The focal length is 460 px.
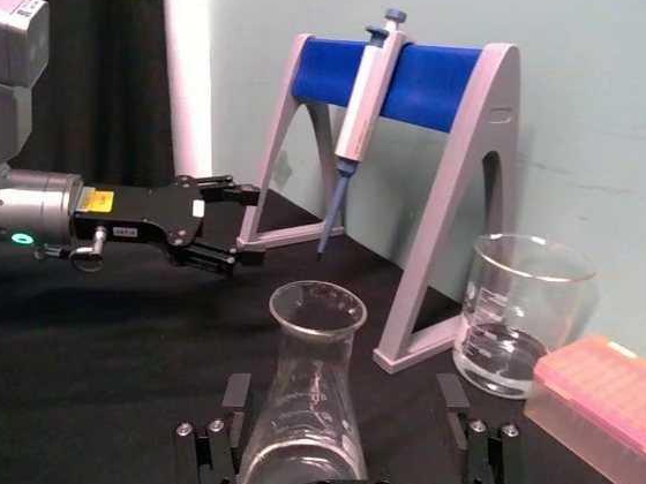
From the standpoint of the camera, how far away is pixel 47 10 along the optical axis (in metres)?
0.275

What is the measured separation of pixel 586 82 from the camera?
375mm

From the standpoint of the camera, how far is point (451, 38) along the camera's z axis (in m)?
0.480

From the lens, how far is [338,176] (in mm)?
663

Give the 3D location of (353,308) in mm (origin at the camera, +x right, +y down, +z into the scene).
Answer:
(15, 32, 221)

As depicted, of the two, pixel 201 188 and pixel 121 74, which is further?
pixel 121 74

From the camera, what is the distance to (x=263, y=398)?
36.0 centimetres

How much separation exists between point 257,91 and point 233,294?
50.8cm

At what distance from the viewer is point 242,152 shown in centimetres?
97.7

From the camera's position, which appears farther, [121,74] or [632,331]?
[121,74]

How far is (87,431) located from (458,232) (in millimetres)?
403

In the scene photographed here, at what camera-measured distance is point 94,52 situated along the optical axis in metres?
0.904

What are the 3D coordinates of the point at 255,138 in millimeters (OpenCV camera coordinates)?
(-135, -207, 910)

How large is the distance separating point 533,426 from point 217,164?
36.68 inches

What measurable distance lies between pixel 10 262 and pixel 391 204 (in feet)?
1.533

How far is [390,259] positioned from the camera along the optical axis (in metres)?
0.623

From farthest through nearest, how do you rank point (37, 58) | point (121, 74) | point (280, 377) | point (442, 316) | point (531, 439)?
point (121, 74) → point (442, 316) → point (531, 439) → point (37, 58) → point (280, 377)

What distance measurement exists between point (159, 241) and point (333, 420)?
22.3 cm

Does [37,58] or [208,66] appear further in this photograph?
[208,66]

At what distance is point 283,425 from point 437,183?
0.761ft

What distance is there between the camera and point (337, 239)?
67.6 centimetres

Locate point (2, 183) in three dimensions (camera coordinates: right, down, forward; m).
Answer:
(-0.233, -0.042, 0.327)

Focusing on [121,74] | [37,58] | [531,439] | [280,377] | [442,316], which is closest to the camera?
[280,377]
